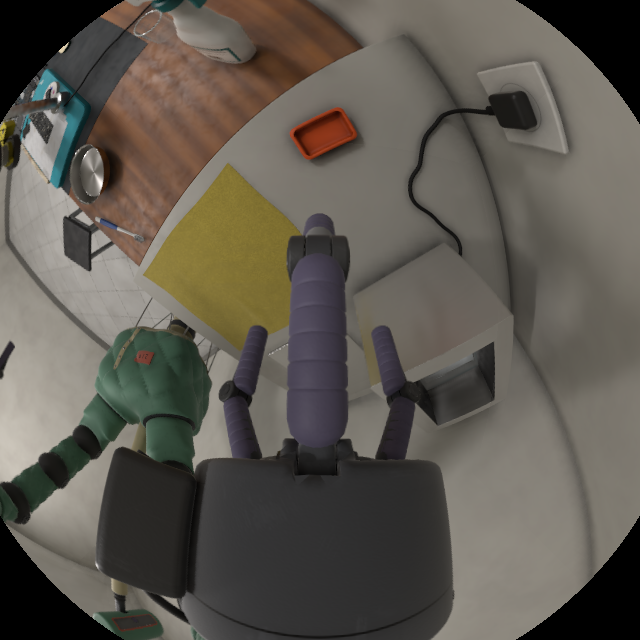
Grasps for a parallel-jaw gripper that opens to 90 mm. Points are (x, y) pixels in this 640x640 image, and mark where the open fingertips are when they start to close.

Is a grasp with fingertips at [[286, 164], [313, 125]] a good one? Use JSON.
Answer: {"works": false, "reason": "finger_hits_object"}

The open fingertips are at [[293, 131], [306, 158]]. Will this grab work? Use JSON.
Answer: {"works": false, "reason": "too_narrow"}

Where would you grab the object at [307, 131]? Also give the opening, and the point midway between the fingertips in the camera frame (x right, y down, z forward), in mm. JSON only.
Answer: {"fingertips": [[309, 111], [336, 156]], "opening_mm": 68, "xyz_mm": [4, -221, 205]}

